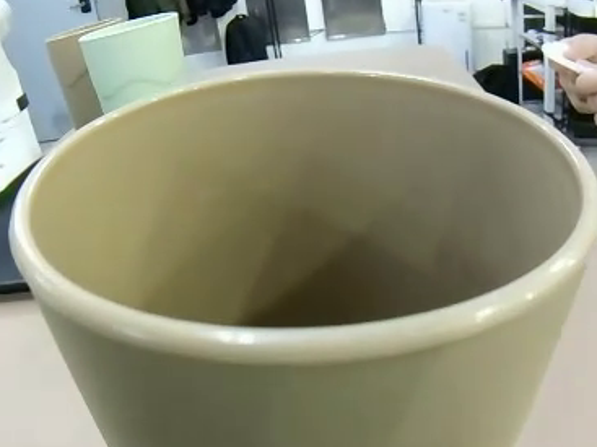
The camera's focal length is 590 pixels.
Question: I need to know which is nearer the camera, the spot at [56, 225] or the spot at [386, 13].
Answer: the spot at [56, 225]

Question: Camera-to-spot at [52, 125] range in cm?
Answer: 427.1 cm

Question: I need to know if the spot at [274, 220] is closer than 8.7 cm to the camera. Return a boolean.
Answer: false

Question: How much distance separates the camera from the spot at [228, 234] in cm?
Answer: 12.4 cm

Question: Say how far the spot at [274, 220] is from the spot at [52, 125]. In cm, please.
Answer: 462.4 cm

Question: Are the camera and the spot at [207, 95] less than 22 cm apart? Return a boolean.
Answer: true

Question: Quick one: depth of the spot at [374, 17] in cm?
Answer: 412.3 cm

